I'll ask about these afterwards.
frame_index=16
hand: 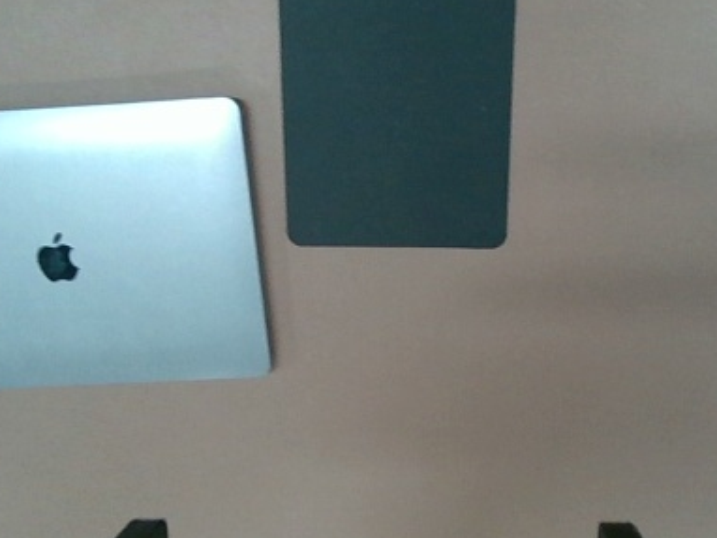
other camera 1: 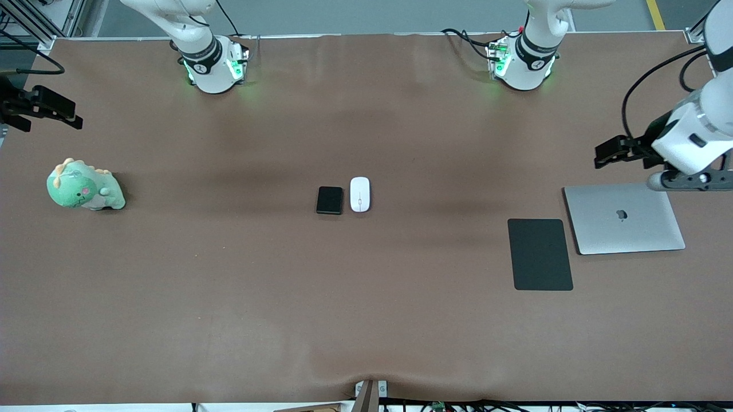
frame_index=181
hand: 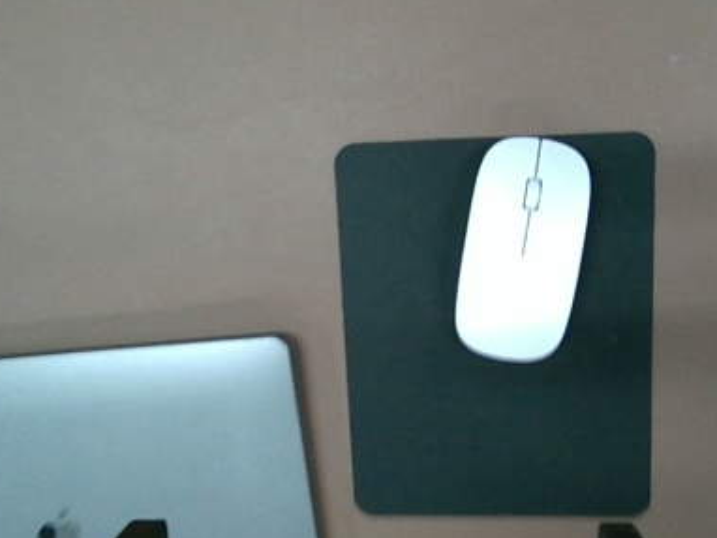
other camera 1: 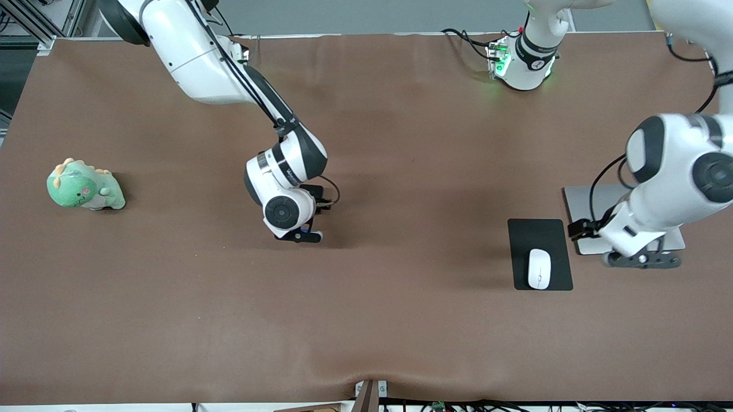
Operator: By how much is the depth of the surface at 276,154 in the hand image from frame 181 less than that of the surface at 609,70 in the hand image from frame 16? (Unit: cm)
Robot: 11.1 cm.
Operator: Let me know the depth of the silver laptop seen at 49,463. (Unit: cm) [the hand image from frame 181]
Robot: Approximately 43.0 cm.
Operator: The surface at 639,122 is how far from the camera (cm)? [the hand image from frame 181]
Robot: Approximately 35.6 cm.
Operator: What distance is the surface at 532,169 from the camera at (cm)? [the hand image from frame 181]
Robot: Approximately 34.8 cm.
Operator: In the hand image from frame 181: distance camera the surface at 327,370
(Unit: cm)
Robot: Approximately 40.3 cm.
